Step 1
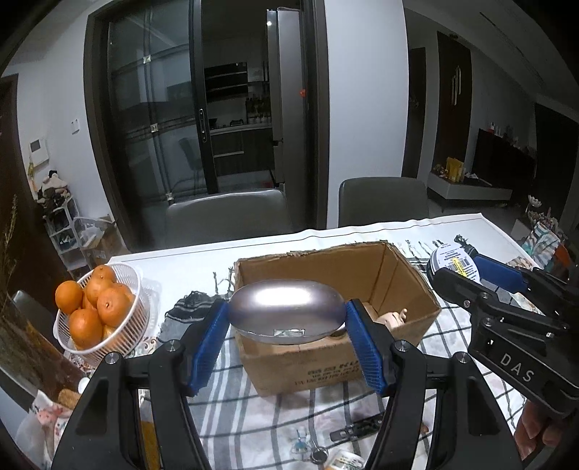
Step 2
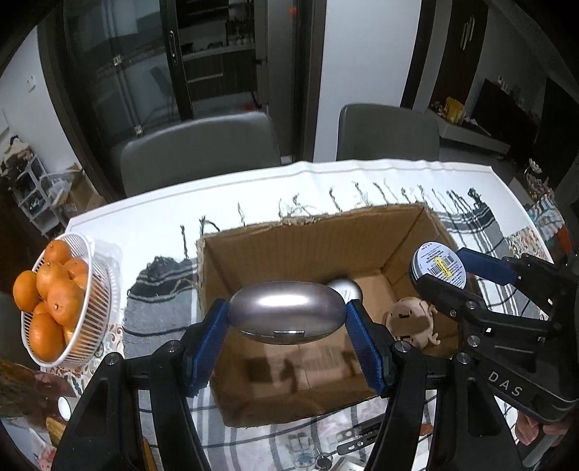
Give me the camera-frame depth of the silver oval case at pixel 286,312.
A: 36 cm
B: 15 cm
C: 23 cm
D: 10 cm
D

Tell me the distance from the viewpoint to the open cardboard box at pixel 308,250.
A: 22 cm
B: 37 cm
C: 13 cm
A

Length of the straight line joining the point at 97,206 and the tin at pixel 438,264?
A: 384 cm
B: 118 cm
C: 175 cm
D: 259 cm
C

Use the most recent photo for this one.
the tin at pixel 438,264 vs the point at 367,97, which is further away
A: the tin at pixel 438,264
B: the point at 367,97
B

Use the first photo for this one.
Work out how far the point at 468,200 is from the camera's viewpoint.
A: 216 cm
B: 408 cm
A

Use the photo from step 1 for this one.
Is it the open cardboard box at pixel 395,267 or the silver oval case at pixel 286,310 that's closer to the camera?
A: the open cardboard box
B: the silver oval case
B

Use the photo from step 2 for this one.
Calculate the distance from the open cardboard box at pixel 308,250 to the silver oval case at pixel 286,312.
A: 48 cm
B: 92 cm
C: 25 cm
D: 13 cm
D

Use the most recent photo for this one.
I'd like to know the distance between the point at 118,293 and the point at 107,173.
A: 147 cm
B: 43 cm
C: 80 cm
A

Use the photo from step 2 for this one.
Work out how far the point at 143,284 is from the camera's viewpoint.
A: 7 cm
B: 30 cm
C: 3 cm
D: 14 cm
B

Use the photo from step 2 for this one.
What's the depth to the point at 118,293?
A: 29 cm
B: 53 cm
A

